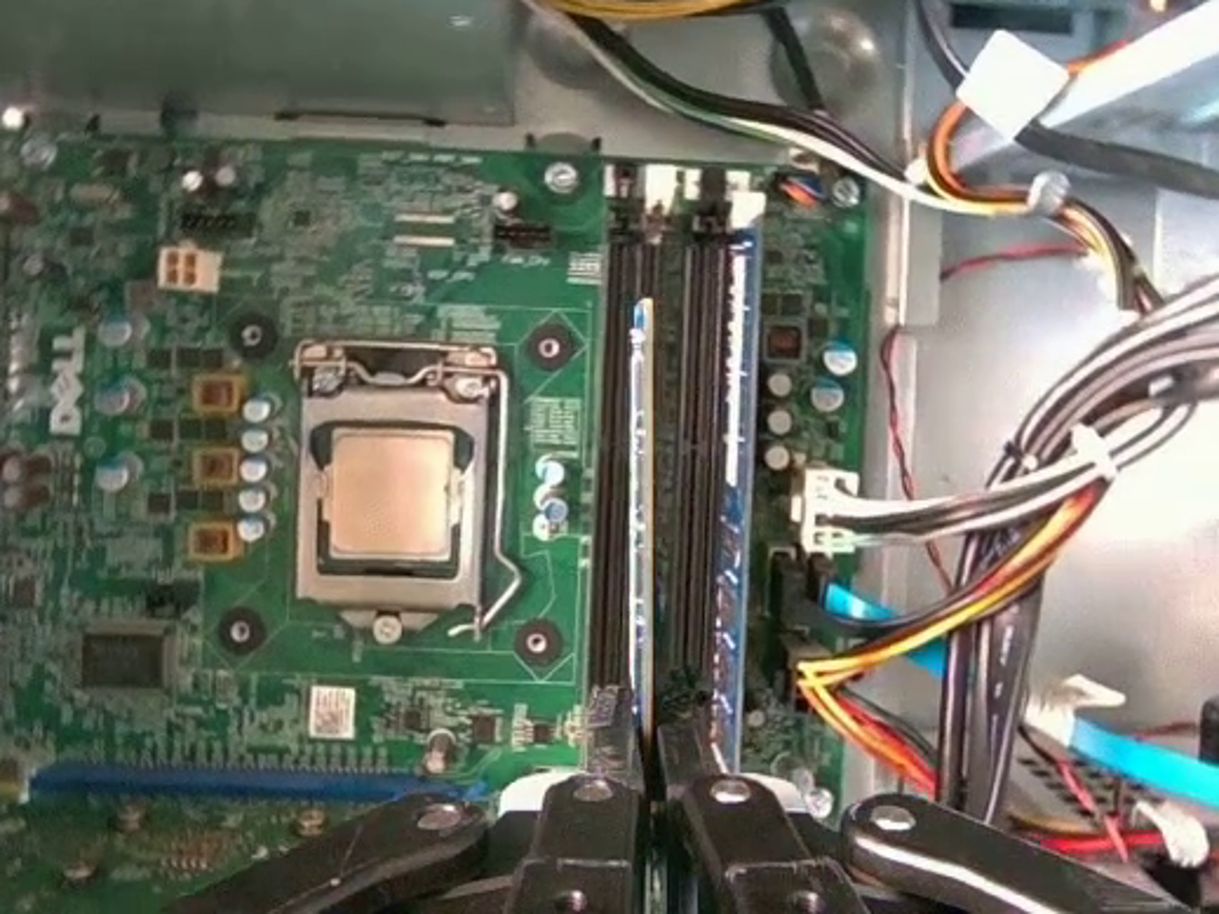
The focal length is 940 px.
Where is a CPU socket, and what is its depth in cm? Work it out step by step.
Pixel: (405, 419)
Endpoints: (407, 344), (407, 628)
Apparent size = 628 − 344 = 284 px
Physical size ≈ 7.2 cm
Distance from the camera = focal length × physical size ÷ apparent size = 940 × 7.2 ÷ 284 = 23.8 cm
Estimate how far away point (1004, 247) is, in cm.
25.4
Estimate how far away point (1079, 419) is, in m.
0.19
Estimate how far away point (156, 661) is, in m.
0.23
